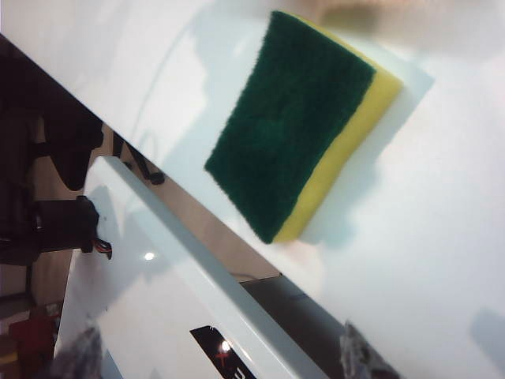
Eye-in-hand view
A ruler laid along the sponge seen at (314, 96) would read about 4.0 inches.
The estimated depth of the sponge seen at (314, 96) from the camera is 6.6 inches.
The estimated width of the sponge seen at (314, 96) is 2.7 inches.
